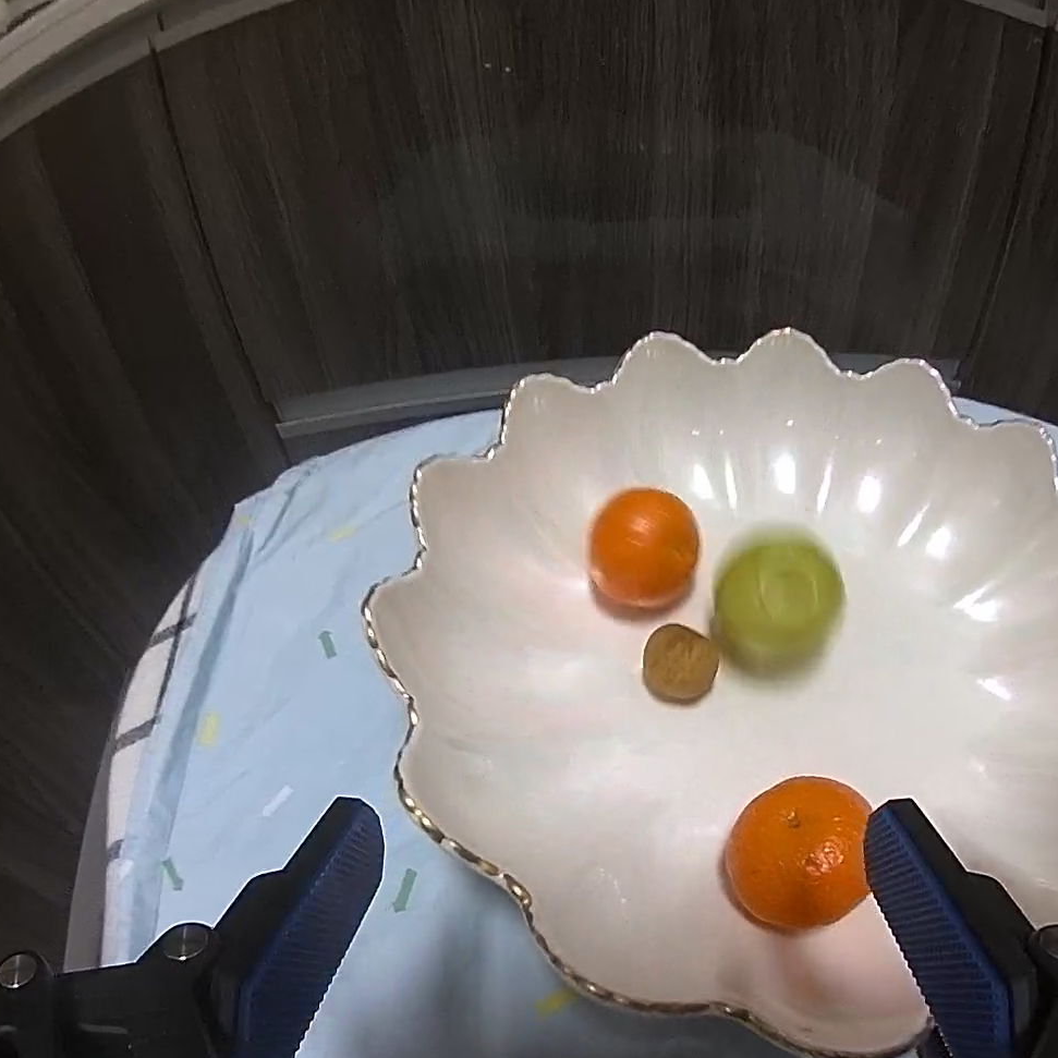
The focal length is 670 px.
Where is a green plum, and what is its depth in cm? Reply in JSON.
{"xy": [779, 588], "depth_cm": 21.5}
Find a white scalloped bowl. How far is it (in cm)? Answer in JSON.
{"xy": [985, 677], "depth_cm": 24.6}
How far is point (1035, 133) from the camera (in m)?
0.316
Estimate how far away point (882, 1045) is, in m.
0.121
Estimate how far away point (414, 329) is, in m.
0.439
